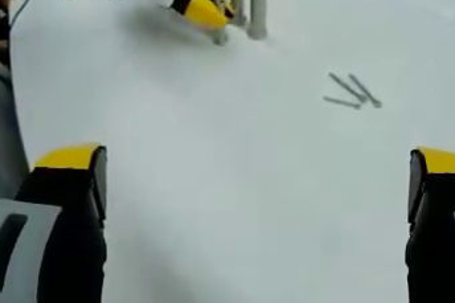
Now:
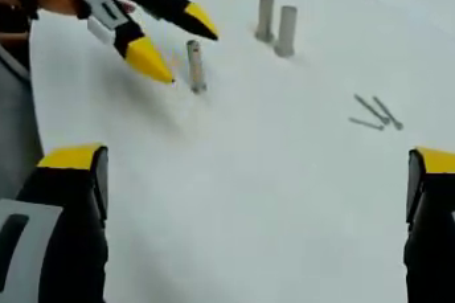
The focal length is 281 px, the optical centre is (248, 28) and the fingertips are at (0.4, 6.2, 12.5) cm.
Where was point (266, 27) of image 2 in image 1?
[238, 9]
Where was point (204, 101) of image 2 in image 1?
[180, 87]
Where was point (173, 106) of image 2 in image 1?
[151, 94]
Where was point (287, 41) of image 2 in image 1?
[259, 23]
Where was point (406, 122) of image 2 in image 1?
[385, 99]
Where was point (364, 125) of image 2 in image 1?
[339, 103]
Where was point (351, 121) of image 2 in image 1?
[326, 100]
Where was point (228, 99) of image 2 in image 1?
[203, 84]
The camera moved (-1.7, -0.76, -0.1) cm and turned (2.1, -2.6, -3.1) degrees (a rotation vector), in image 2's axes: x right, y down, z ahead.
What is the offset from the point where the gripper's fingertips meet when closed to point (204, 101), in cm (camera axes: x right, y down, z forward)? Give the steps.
Match in image 1: (180, 87)
Lens distortion: too large to triangulate
Depth: about 28.8 cm
Right of the camera: about -4.7 cm
Down from the camera: about 7.7 cm
From the fingertips = (right, down, depth) - fingertips = (-4.7, 7.7, 28.8) - (0.4, 6.2, 12.5) = (-5.1, 1.5, 16.3) cm
Between the fingers? no
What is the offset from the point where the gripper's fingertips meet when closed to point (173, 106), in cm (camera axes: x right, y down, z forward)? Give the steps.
Match in image 1: (151, 94)
Lens distortion: too large to triangulate
Depth: about 27.9 cm
Right of the camera: about -7.8 cm
Down from the camera: about 8.1 cm
From the fingertips = (right, down, depth) - fingertips = (-7.8, 8.1, 27.9) - (0.4, 6.2, 12.5) = (-8.2, 1.9, 15.4) cm
Between the fingers? no
